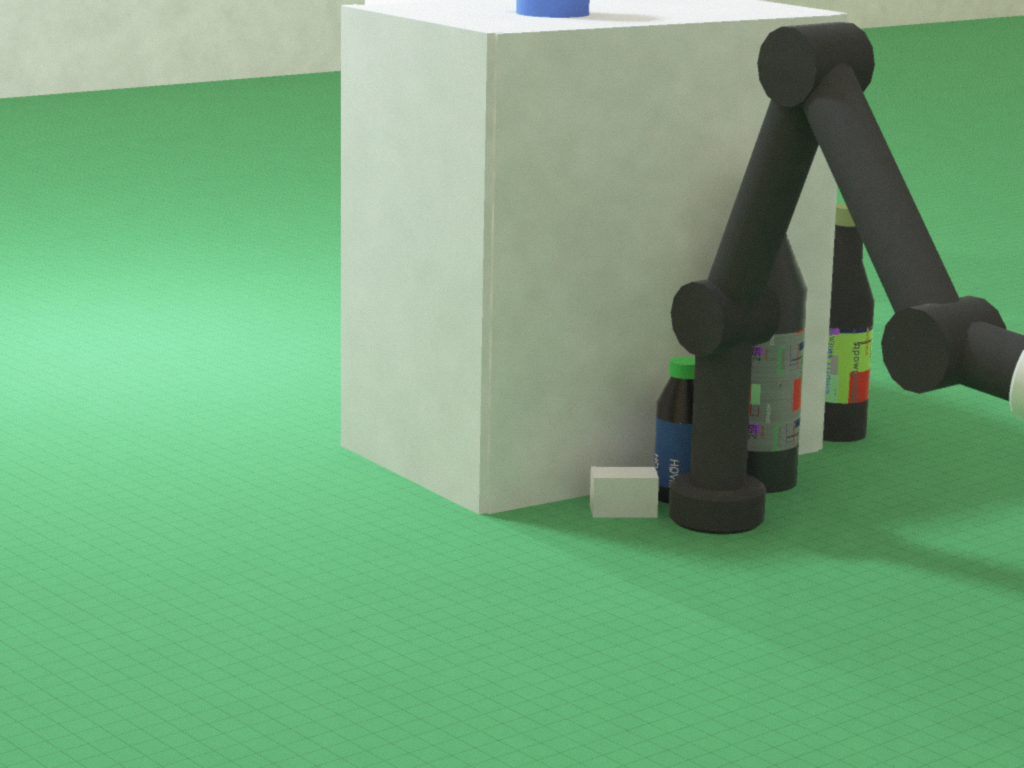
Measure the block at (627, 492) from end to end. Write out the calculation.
True size ≈ 5.9 cm
Edges: (590, 492), (657, 492)
Size in pixels = 657 - 590 = 67 px
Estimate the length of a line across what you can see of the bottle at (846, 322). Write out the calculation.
True size ≈ 4.3 cm
Edges: (829, 322), (872, 324)
Size in pixels = √((872 - 829)² + (324 - 322)²) = 43 px
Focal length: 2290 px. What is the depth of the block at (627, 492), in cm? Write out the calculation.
Distance from the camera = focal length · true size / size in pixels = 2290 · 5.9 / 67 = 201.7 cm
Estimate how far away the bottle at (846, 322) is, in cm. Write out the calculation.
Distance from the camera = focal length · true size / size in pixels = 2290 · 4.3 / 43 = 229.0 cm
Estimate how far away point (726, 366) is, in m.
1.961
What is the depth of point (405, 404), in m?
2.107
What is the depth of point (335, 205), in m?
3.430
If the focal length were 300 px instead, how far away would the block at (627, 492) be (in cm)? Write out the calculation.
Distance from the camera = focal length · true size / size in pixels = 300 · 5.9 / 67 = 26.4 cm
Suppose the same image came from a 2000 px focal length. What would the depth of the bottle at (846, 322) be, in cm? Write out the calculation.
Distance from the camera = focal length · true size / size in pixels = 2000 · 4.3 / 43 = 200.0 cm
